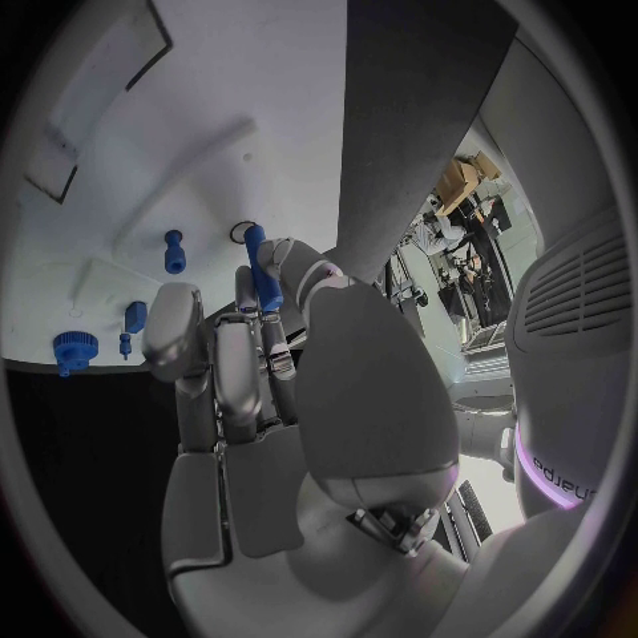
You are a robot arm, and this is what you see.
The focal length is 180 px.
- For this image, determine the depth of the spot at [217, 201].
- Roughly 88 millimeters
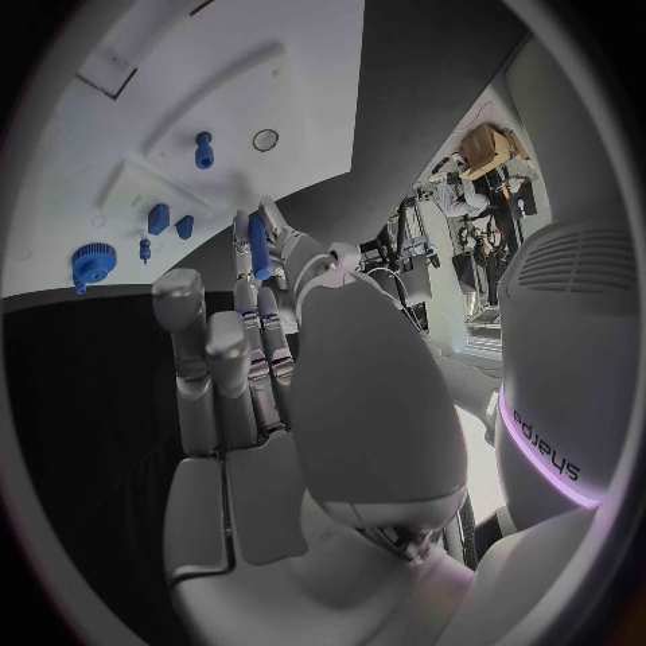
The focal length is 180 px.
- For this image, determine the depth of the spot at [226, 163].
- Roughly 121 millimeters
